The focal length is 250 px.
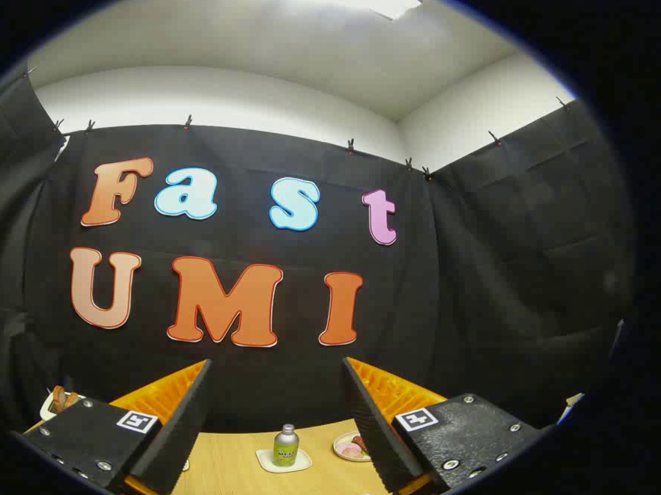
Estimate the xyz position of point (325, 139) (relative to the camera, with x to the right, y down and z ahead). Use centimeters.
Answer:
(-0.1, -84.7, 153.6)

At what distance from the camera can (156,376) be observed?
52.1 cm

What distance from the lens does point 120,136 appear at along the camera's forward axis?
625mm

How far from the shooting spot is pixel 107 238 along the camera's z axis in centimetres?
54.9

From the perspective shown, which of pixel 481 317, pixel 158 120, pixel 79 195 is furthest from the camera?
pixel 158 120

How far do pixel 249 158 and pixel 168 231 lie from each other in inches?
16.97

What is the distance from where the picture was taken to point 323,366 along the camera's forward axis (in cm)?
77.7

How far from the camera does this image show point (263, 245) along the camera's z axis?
2.552 ft

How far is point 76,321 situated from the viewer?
43.1 centimetres

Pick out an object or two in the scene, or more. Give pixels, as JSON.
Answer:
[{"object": "wooden table", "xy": [228, 476]}, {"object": "pale coaster", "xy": [266, 460]}]

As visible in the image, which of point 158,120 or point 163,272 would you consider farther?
point 158,120

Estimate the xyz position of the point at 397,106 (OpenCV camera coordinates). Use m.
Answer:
(0.718, -1.511, 1.893)

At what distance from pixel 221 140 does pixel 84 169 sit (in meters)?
0.586

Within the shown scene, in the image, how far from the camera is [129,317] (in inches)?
21.02

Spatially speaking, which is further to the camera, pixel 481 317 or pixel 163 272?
pixel 481 317

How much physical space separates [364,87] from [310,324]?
2148 mm

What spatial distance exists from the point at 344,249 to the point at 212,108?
4.296ft

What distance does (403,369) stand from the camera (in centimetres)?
92.0
